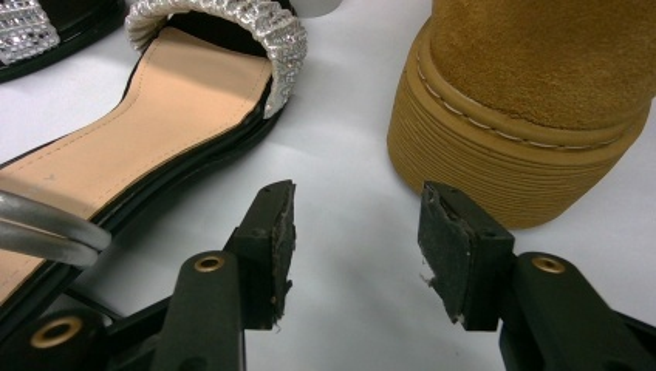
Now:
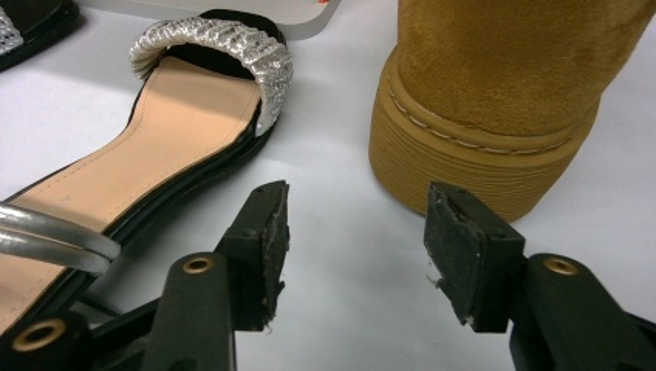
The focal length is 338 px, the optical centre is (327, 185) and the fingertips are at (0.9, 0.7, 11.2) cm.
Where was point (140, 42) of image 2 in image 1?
[138, 8]
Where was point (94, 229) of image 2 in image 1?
[81, 215]
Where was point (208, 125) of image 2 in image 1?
[211, 104]
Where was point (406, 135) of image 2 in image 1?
[437, 123]
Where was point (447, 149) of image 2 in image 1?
[486, 140]
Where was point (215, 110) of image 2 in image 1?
[220, 88]
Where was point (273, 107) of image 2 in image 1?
[284, 87]
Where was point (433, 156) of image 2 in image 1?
[468, 148]
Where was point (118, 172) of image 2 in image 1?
[110, 150]
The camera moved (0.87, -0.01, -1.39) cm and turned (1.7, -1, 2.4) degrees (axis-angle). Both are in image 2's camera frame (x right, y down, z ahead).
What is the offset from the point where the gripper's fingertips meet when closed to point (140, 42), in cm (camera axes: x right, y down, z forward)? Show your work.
Match in image 1: (138, 8)
Lens distortion: small
Corrected for the turn = (138, 8) rotated by (-1.7, 1, -2.4) degrees = (141, 30)
Shift in y = 30 - 42 = -12 px
Pixels from centre = 30 - 185 = -155 px
Depth = (focal length * move down - pixels from centre * move ahead) / shift = (338 * (-0.01) - (-155) * (-1.39)) / (-12) = (-3.38 - 215.45) / (-12) = -218.83 / (-12) = 18.2 cm
Right of the camera ≈ -10.2 cm
Down from the camera ≈ -7.8 cm
Offset = (right, down, depth) - fingertips = (-10.2, -7.8, 18.2) - (0.9, 0.7, 11.2) = (-11.1, -8.5, 7.0) cm
Between the fingers? no
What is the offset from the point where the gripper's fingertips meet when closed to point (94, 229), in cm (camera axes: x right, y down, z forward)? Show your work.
Match in image 1: (81, 215)
Lens distortion: small
Corrected for the turn = (81, 215) rotated by (-1.7, 1, -2.4) degrees = (91, 235)
Shift in y = 235 - 229 = 6 px, too small to triangulate
Depth ≈ 11.4 cm
Right of the camera = (x - centre x) * depth / focal length = (94 - 327) * 11.4 / 338 = -7.9 cm
Down from the camera = (y - centre y) * depth / focal length = (229 - 185) * 11.4 / 338 = 1.5 cm
Offset = (right, down, depth) - fingertips = (-7.9, 1.5, 11.4) - (0.9, 0.7, 11.2) = (-8.8, 0.8, 0.2) cm
Between the fingers? no
